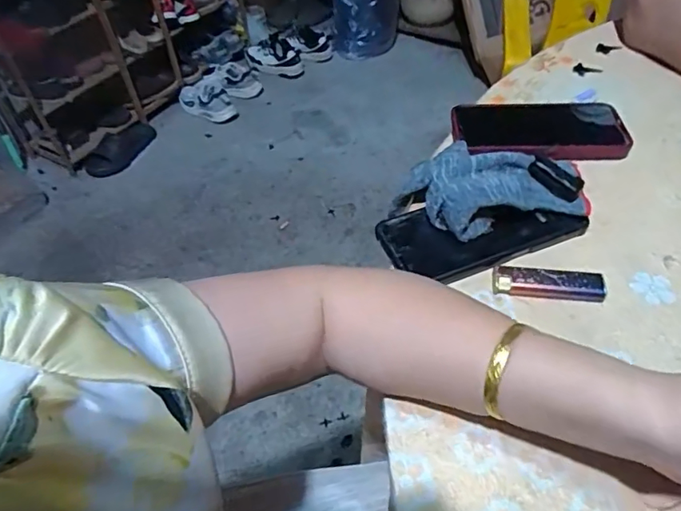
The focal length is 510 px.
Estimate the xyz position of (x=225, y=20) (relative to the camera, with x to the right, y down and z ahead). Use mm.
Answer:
(-527, -1082, 2347)

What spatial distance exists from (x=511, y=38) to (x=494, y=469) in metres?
1.039

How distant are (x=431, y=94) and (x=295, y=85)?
0.596 m

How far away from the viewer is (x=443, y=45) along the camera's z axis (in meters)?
2.462

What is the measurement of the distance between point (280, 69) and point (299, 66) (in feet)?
0.289

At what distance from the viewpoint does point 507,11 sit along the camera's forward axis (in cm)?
114.0

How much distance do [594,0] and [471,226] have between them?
1.179m

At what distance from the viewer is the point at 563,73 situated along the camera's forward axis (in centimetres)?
58.8

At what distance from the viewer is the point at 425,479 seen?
0.998 ft

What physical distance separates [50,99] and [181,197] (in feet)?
1.719

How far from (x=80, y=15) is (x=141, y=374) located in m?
1.944

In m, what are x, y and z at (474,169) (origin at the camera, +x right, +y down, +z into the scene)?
(0.110, -0.070, 0.418)

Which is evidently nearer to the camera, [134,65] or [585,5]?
[585,5]

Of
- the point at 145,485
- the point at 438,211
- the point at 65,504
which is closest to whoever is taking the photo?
the point at 65,504

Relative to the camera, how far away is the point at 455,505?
0.959 feet

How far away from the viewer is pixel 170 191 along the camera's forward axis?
1898 millimetres

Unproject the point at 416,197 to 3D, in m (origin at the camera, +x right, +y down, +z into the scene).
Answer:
(0.068, -0.052, 0.459)

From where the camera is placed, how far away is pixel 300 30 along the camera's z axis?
228.9 centimetres

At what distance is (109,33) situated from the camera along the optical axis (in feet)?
6.014

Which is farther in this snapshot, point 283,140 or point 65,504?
point 283,140

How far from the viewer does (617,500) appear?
292 mm

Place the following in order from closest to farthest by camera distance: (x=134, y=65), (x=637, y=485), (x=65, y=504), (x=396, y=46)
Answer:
(x=65, y=504) < (x=637, y=485) < (x=134, y=65) < (x=396, y=46)

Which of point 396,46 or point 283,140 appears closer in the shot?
point 283,140
